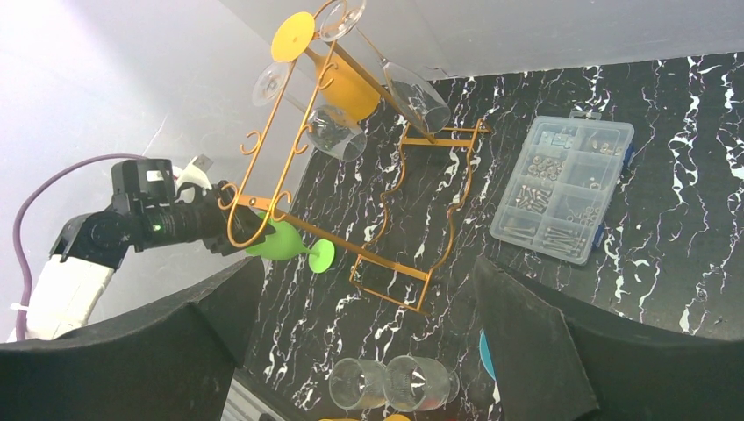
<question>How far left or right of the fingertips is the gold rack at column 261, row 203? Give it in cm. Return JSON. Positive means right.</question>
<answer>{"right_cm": -11.2}</answer>
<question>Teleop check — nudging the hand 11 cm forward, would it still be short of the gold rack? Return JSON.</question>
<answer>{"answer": true}</answer>
